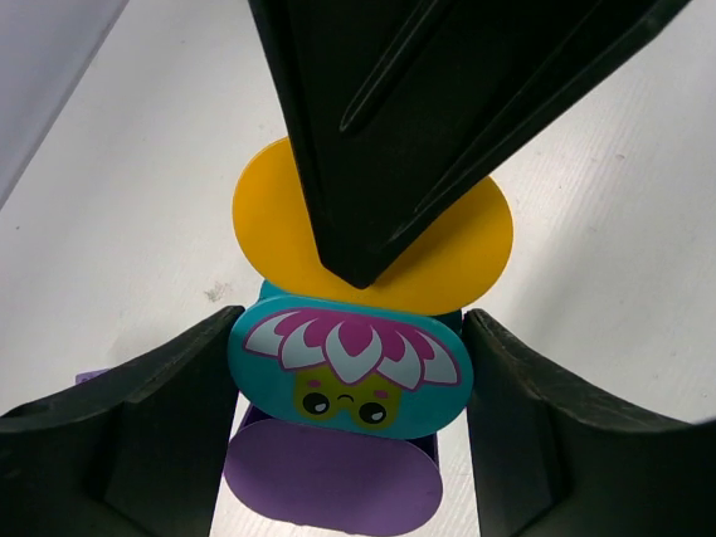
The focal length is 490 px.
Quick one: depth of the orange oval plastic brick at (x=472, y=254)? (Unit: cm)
11.0

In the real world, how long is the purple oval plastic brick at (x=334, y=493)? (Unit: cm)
5.8

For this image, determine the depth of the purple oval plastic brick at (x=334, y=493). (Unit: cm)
13.0

